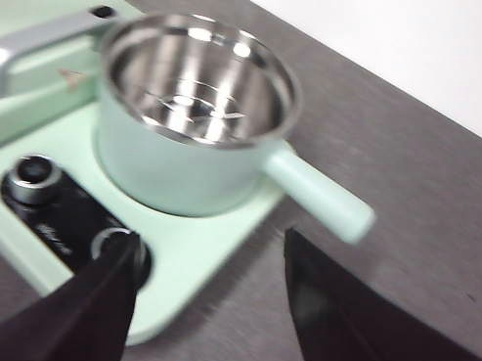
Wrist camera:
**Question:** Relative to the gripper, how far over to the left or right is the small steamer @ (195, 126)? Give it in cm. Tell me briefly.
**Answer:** Taken left-right from the claw, the small steamer @ (195, 126) is located 1.5cm to the left.

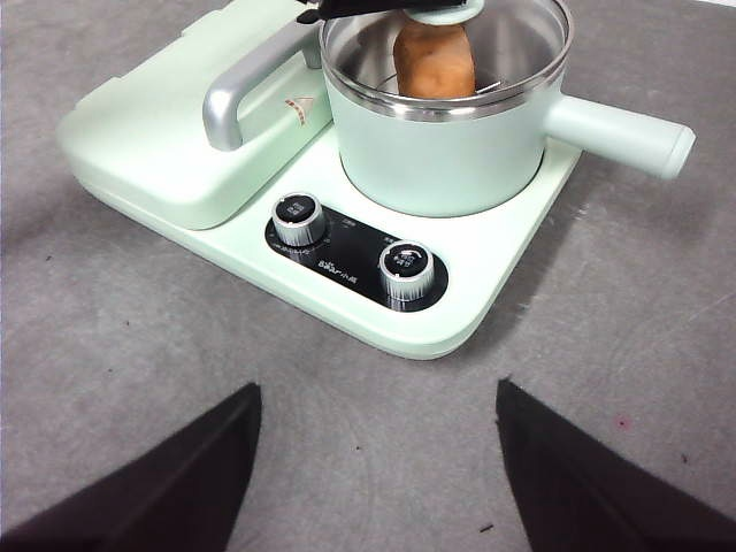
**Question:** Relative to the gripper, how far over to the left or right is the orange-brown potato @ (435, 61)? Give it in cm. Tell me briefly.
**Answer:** Taken left-right from the claw, the orange-brown potato @ (435, 61) is located 3.6cm to the right.

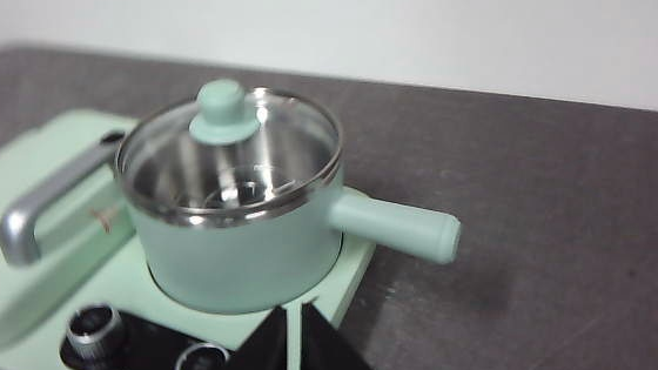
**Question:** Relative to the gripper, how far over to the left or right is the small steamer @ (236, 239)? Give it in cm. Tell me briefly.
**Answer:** Taken left-right from the claw, the small steamer @ (236, 239) is located 3.4cm to the left.

